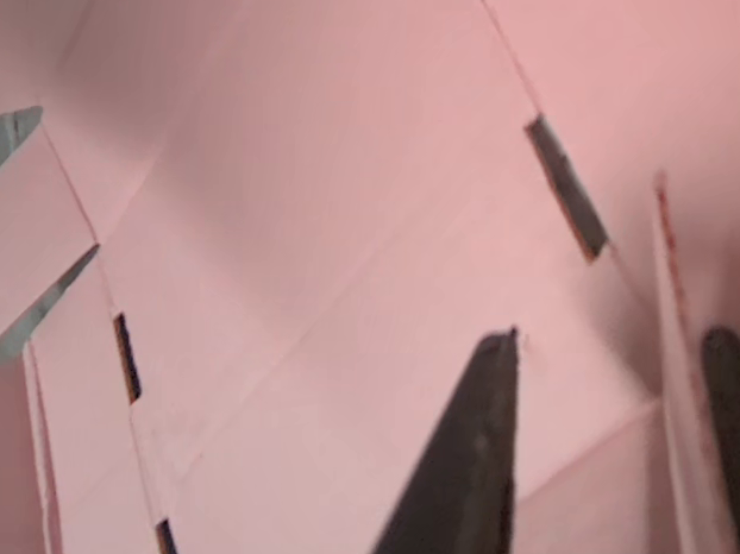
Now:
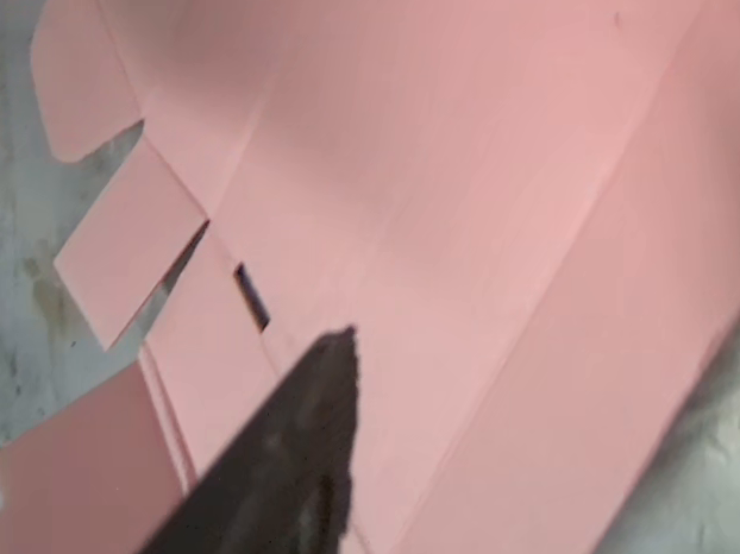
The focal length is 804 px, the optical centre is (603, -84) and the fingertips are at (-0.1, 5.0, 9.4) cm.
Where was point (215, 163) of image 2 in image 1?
[110, 188]
